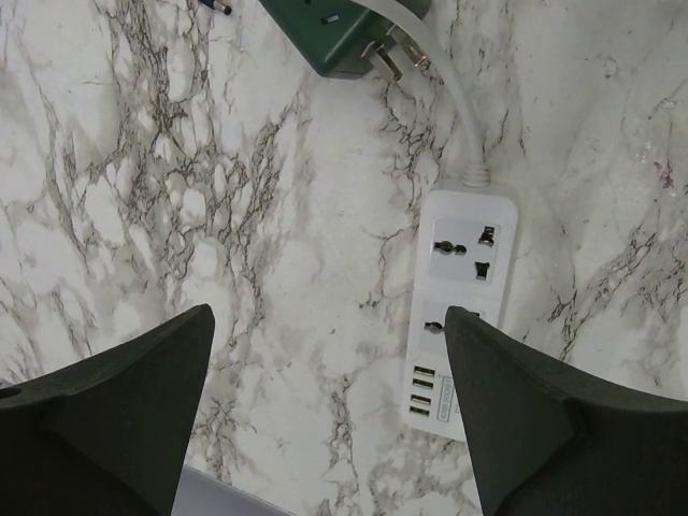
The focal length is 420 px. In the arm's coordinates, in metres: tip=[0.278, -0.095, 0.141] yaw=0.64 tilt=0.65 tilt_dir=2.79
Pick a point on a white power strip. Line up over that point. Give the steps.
White power strip: at (467, 233)
Spot straight below the gripper: (415, 230)
Offset right in the image ≈ 0.034 m
Offset up in the image ≈ 0.010 m
Image right, in the arm's axes = (cos(yaw), sin(yaw)) = (cos(0.64), sin(0.64)) = (0.802, 0.597)
Image up, in the arm's axes = (-sin(yaw), cos(yaw)) = (-0.597, 0.802)
Move = offset right × image right + offset up × image up = 0.034 × (0.802, 0.597) + 0.010 × (-0.597, 0.802) = (0.021, 0.028) m
Target = tip + move = (0.278, -0.095) + (0.021, 0.028) = (0.299, -0.067) m
Distance to move = √(0.021² + 0.028²) = 0.035 m
Lined up before the move (within 0.02 m)? 0.035 ≥ 0.02, so no
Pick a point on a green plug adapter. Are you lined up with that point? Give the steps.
Green plug adapter: at (342, 38)
Spot straight below the gripper: (415, 230)
Offset right in the image ≈ -0.023 m
Offset up in the image ≈ 0.100 m
Image right, in the arm's axes = (cos(yaw), sin(yaw)) = (cos(0.64), sin(0.64)) = (0.802, 0.597)
Image up, in the arm's axes = (-sin(yaw), cos(yaw)) = (-0.597, 0.802)
Move = offset right × image right + offset up × image up = -0.023 × (0.802, 0.597) + 0.100 × (-0.597, 0.802) = (-0.078, 0.066) m
Target = tip + move = (0.278, -0.095) + (-0.078, 0.066) = (0.200, -0.029) m
Distance to move = √((-0.078)² + 0.066²) = 0.102 m
Lined up (within 0.02 m)? 0.102 ≥ 0.02, so no
